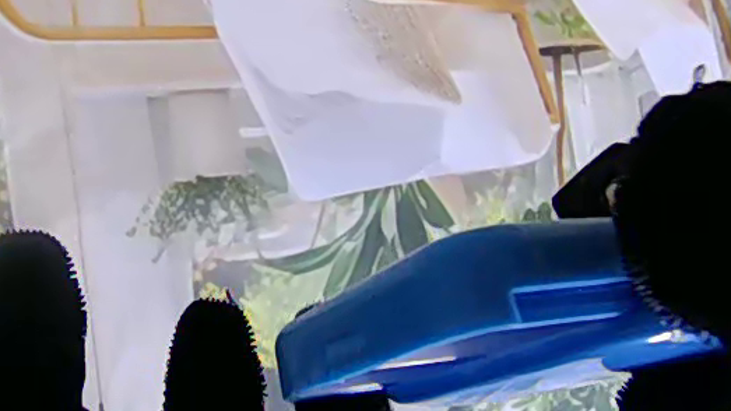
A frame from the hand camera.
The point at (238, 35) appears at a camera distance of 60 cm.
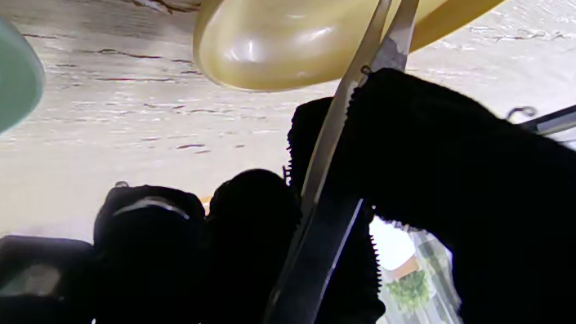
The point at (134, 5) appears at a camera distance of 12 cm.
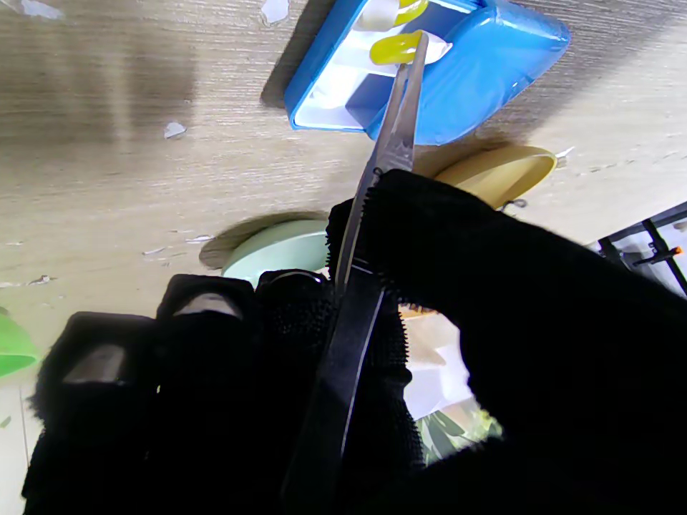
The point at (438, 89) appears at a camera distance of 15 cm.
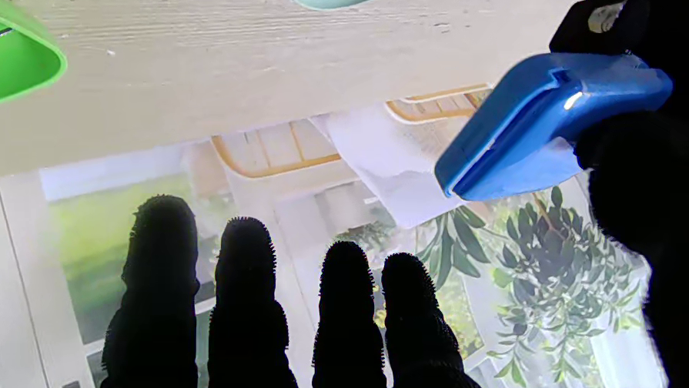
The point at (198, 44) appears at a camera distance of 33 cm.
